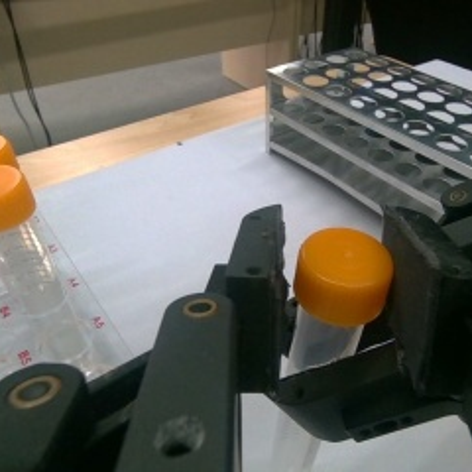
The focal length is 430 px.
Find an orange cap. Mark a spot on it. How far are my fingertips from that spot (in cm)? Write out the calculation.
Where the fingertips would meet: pixel (326, 243), depth ≈ 11.2 cm
Orange cap: pixel (343, 276), depth ≈ 9.3 cm
Ahead = object depth - fingertip depth = 9.3 - 11.2 = -1.9 cm
Right of the fingertips ≈ 0.2 cm
Down from the fingertips ≈ 0.7 cm
Total distance = √(ahead² + right² + down²) = √((-1.9)² + 0.2² + 0.7²) = 2.0 cm
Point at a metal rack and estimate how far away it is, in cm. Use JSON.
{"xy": [404, 109], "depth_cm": 28.5}
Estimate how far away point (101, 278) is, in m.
0.26
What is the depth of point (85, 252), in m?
0.27
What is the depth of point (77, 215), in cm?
30.2
